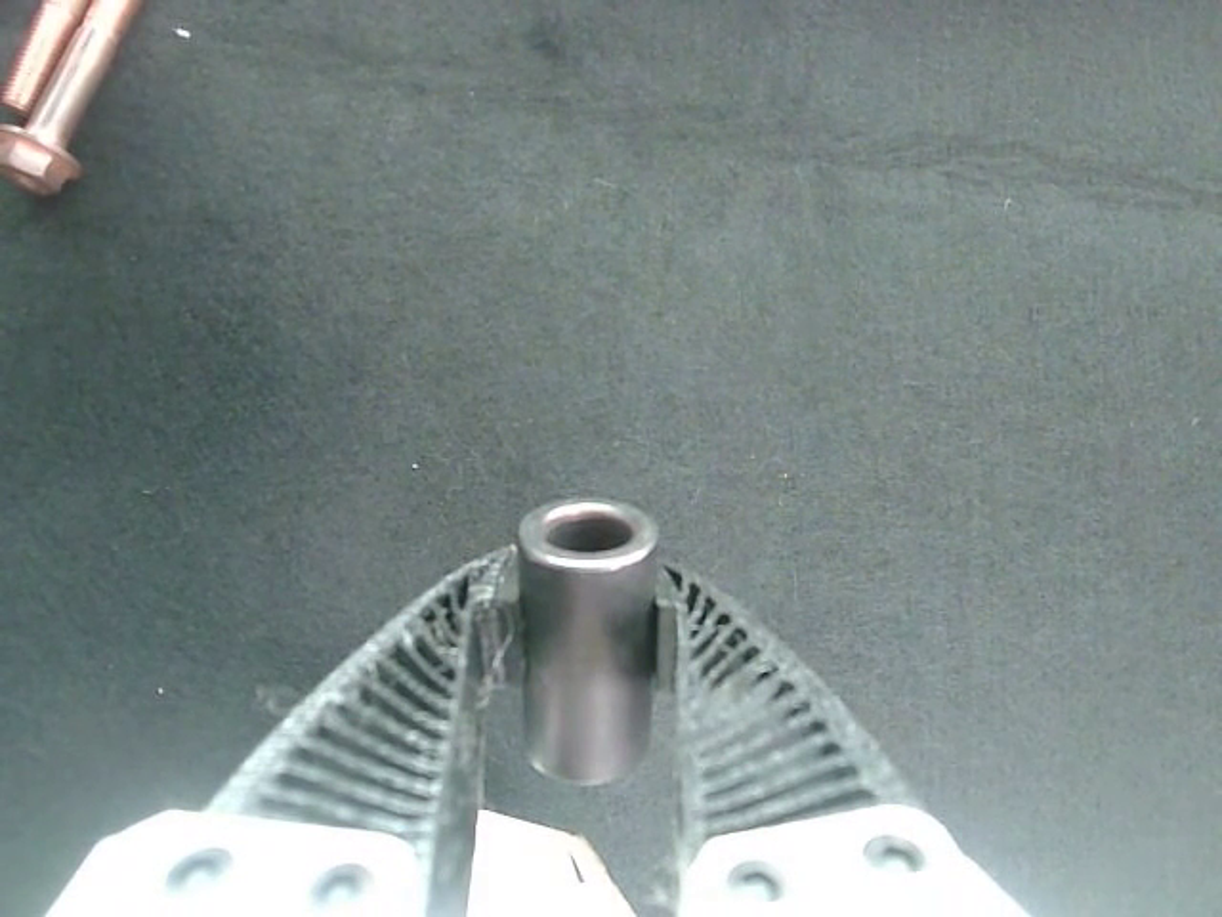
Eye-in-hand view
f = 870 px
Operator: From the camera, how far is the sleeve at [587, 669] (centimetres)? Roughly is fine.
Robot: It's about 12 centimetres away.
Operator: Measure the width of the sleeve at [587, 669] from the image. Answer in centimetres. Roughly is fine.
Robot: Roughly 2 centimetres.
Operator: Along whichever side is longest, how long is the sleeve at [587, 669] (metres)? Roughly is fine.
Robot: I'd put the sleeve at [587, 669] at 0.04 metres.
